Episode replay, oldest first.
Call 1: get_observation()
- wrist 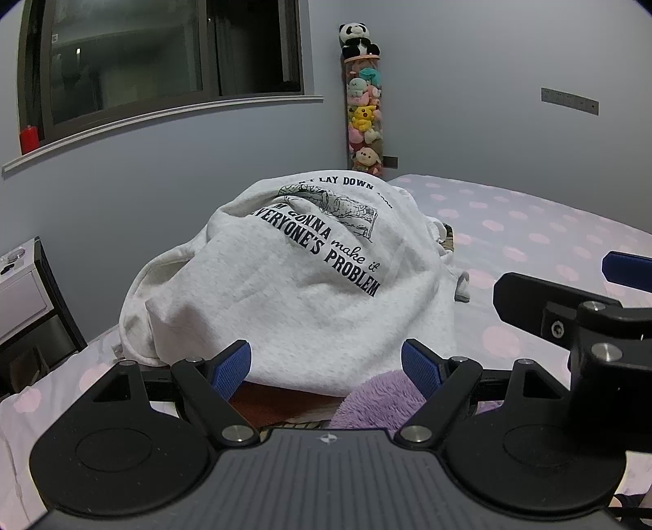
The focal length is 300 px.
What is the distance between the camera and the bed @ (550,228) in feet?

2.8 ft

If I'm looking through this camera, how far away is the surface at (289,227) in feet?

0.9 ft

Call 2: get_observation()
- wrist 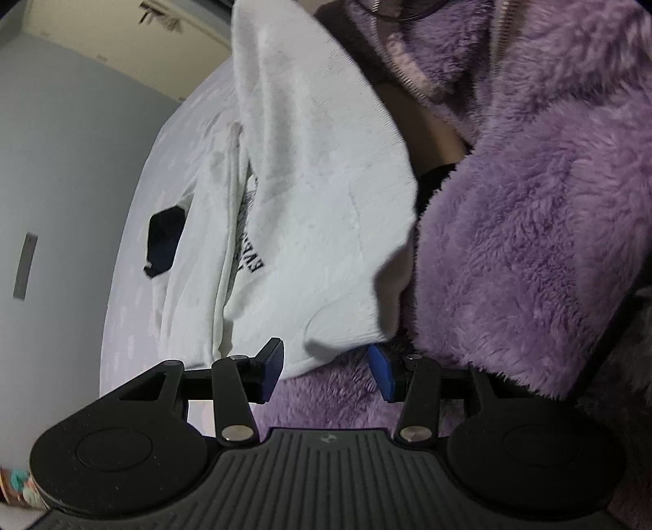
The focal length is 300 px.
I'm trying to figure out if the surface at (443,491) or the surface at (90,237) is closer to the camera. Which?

the surface at (443,491)

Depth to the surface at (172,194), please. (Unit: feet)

2.4 ft

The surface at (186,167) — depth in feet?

2.4 ft

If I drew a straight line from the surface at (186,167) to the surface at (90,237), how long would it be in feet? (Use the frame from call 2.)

5.1 ft

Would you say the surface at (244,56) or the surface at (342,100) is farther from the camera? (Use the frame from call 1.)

the surface at (342,100)

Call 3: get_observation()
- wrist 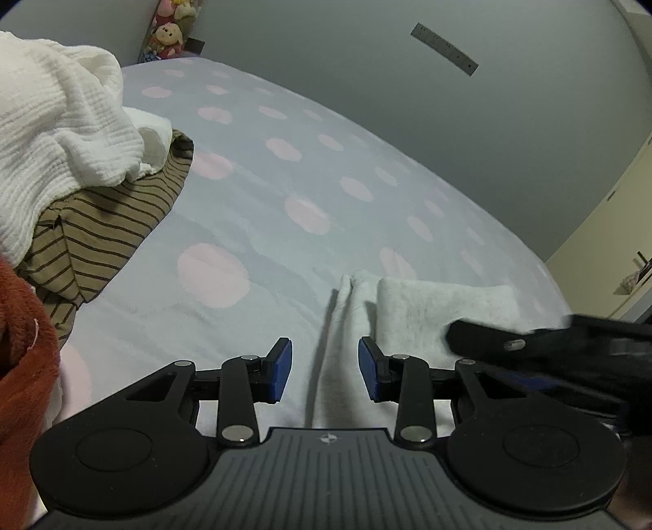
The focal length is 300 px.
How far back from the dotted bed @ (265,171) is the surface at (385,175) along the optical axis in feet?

0.9 ft

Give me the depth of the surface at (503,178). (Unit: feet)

5.9 ft

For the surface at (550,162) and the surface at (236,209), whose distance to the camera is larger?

the surface at (550,162)

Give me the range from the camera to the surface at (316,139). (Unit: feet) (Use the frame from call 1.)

6.7 ft

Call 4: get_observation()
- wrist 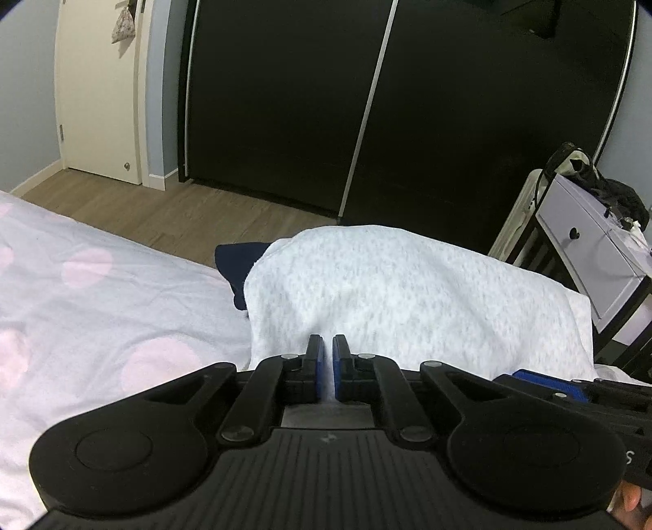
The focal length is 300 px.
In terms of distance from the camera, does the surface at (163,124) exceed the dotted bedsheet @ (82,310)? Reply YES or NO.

YES

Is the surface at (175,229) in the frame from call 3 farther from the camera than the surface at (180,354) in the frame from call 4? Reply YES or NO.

YES

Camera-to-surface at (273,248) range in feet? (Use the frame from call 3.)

1.1 ft

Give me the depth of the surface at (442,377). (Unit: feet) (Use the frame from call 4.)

0.3 ft

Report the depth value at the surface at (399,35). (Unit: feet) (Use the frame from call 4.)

2.4 ft

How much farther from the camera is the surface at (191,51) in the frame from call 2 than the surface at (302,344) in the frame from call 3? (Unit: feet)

4.6 ft

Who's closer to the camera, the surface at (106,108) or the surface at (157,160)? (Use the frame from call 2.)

the surface at (157,160)

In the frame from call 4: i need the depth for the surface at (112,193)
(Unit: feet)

3.8 ft

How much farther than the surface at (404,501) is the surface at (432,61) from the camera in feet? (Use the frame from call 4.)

2.4 ft

